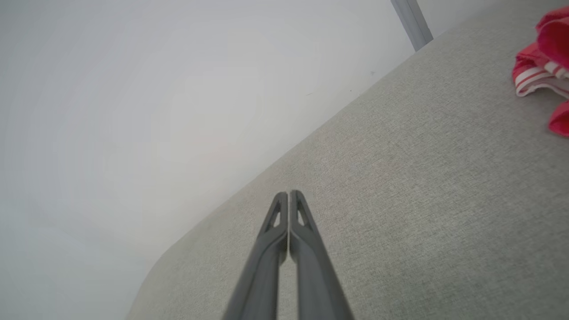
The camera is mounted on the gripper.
camera-to-pixel (406, 171) distance (centimeters) = 21
camera-to-pixel (424, 252) distance (centimeters) = 16
camera-to-pixel (360, 295) distance (centimeters) = 18
camera-to-pixel (370, 246) distance (centimeters) = 19
camera-to-pixel (462, 141) distance (centimeters) = 19
camera-to-pixel (514, 110) distance (centimeters) = 18
sensor-to-pixel (411, 149) distance (centimeters) = 23
pixel (406, 171) ↔ pixel (462, 141) distance (centimeters) = 5
